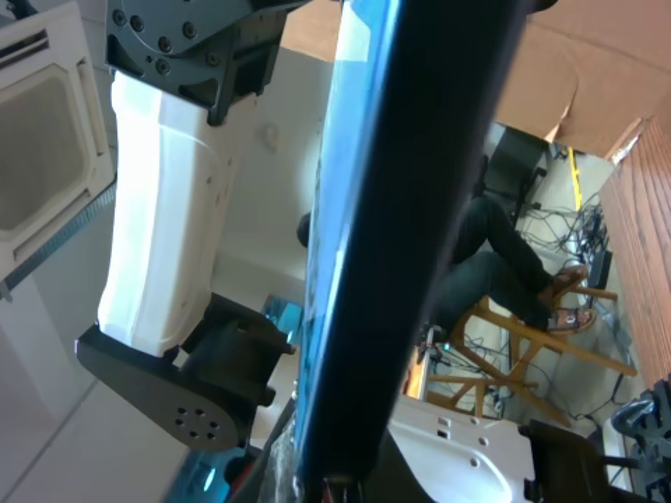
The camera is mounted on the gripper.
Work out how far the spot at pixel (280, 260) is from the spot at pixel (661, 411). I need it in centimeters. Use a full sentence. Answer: The estimated distance from the spot at pixel (661, 411) to the spot at pixel (280, 260) is 468.1 cm.
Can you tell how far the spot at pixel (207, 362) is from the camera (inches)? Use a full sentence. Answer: The camera sees the spot at pixel (207, 362) at a depth of 13.4 in.
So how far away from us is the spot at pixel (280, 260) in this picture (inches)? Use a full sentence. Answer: The camera sees the spot at pixel (280, 260) at a depth of 197.7 in.
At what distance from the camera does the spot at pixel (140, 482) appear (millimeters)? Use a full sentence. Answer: The spot at pixel (140, 482) sits 3997 mm from the camera.
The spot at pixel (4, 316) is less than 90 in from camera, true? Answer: nope
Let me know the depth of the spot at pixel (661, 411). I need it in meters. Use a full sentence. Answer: The spot at pixel (661, 411) has a depth from the camera of 0.434 m.
